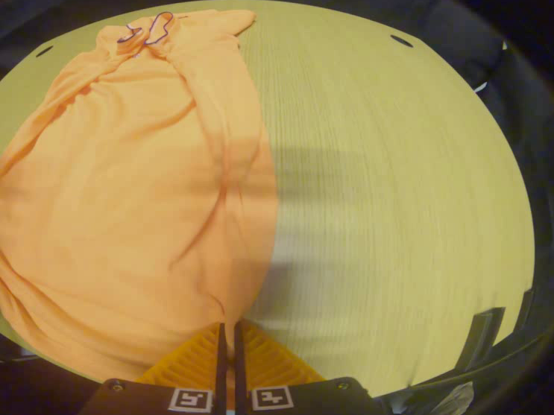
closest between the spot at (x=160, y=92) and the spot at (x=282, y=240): The spot at (x=282, y=240).
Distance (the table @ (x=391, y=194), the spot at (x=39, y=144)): 0.319 m.
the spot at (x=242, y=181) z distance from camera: 0.152 m.
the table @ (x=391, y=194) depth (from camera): 0.167 m.
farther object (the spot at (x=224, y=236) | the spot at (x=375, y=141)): The spot at (x=375, y=141).
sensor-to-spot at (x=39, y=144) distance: 0.137 m.
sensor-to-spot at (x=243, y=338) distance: 0.110 m.
